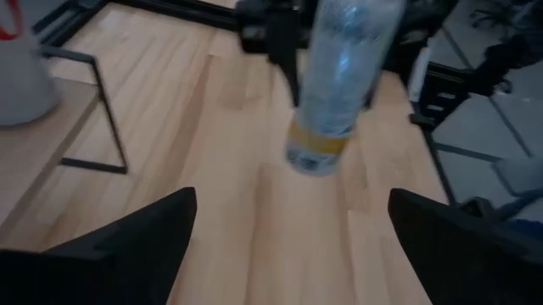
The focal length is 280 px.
### is the spot at pixel (161, 268) behind the spot at pixel (320, 250) depth-wise
True or false?
False

### Need depth of the spot at pixel (273, 78) from the camera. Report lengths in centimetres.
About 58.4 centimeters

### Depth to the spot at pixel (426, 213), please. Report lengths in centimetres.
About 8.5 centimeters

### Which one's nearer, the spot at pixel (68, 90) or the spot at pixel (138, 267)?
The spot at pixel (138, 267)

### Where along the depth axis is the spot at pixel (72, 245), counting from the camera? Report lengths in centimetres.
About 6.1 centimeters

